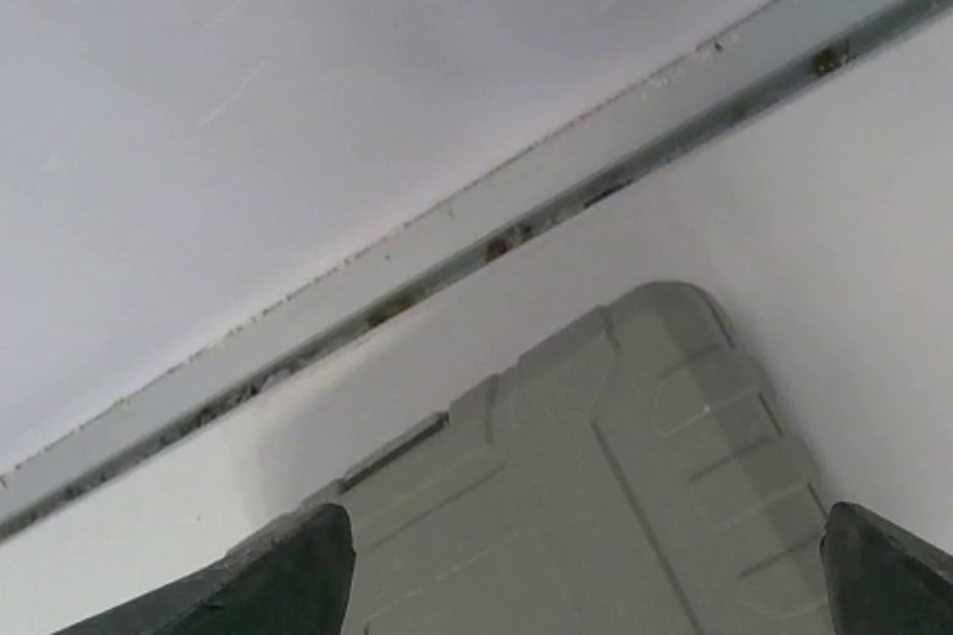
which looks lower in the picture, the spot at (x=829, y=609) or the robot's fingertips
The spot at (x=829, y=609)
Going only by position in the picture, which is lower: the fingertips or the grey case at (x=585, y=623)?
The grey case at (x=585, y=623)
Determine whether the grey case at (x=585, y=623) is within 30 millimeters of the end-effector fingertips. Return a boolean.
False
